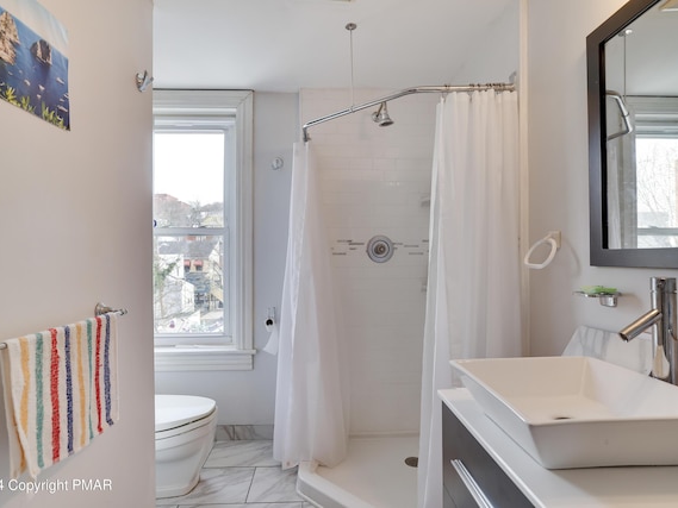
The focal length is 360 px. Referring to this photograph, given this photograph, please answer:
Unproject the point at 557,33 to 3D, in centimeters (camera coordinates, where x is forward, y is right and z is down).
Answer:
(130, 79, -80)

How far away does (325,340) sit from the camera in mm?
2136

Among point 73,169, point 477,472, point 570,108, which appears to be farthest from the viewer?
point 570,108

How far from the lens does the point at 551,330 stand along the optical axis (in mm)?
1366

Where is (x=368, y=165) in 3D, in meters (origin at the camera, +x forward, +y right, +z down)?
(2.47, 0.21, -0.60)

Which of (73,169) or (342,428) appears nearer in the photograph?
(73,169)

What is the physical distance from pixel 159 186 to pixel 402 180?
1711mm

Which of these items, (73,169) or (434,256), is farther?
(434,256)

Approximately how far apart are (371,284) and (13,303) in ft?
6.28

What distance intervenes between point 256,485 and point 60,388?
150cm

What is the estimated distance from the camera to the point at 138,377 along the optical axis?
1.38 m

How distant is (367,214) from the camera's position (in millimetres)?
2469

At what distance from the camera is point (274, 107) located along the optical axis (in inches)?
100

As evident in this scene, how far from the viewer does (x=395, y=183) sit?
2481mm

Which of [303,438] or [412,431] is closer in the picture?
[303,438]

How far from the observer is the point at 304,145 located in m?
2.19

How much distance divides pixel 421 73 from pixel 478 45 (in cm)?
42

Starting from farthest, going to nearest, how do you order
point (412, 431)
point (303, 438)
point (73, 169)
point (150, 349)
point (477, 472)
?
point (412, 431) → point (303, 438) → point (150, 349) → point (73, 169) → point (477, 472)

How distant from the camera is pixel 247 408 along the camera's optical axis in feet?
8.20

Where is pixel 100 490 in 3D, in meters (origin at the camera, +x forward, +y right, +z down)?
(1.11, -0.73, 0.73)

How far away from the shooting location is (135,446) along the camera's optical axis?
134cm

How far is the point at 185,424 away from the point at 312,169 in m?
1.53

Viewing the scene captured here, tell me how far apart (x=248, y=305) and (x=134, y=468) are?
1.26m
